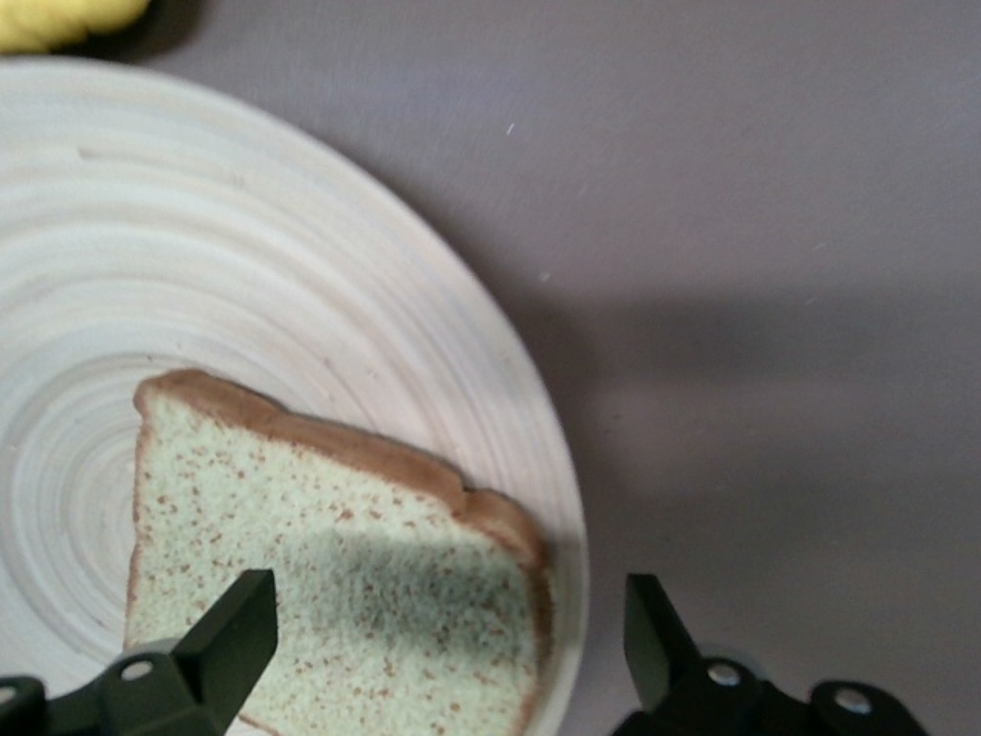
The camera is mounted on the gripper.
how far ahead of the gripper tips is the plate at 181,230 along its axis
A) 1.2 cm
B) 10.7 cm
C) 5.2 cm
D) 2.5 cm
D
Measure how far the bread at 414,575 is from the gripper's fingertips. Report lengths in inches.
0.6 in
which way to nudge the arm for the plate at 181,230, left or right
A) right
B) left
B
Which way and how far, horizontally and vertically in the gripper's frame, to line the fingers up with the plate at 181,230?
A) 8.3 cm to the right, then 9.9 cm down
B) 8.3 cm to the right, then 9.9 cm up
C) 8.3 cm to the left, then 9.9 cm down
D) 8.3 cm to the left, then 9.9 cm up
D
